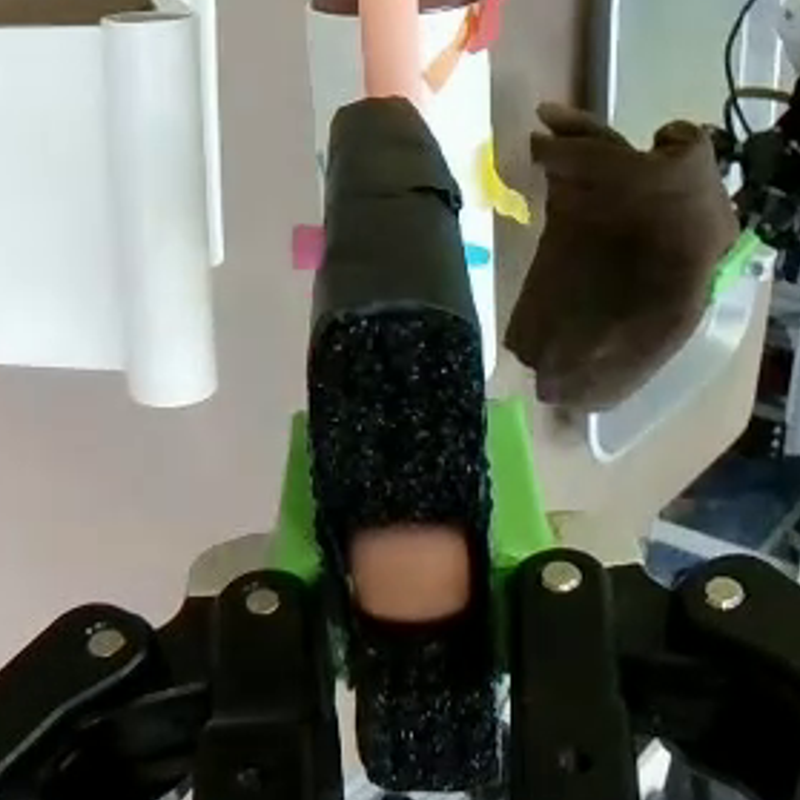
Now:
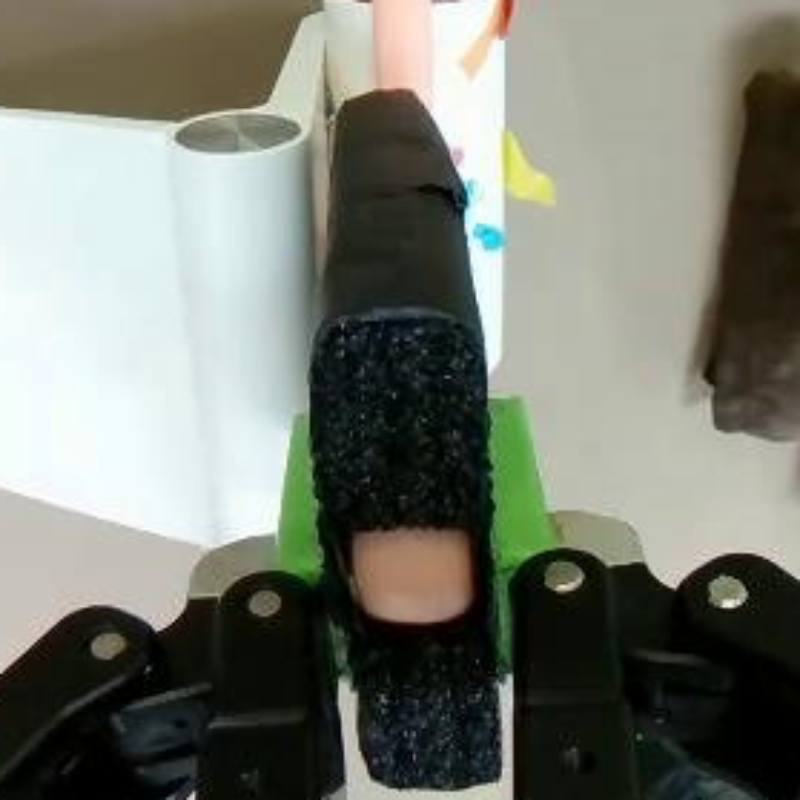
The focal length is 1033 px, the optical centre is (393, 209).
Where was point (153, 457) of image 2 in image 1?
[71, 289]
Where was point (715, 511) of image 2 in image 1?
hidden
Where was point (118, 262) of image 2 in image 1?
[47, 126]
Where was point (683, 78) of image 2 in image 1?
hidden
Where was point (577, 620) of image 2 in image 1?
on the gripper
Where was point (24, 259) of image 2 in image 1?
out of view
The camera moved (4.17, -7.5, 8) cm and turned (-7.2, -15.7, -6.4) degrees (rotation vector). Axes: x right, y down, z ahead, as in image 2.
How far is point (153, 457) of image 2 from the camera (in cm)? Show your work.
Same point in image 1: (71, 289)
Lens distortion: too large to triangulate
Estimated depth ≈ 22.1 cm
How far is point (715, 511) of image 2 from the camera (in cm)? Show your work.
Same point in image 1: hidden, so can't triangulate
Estimated depth ≈ 50.6 cm
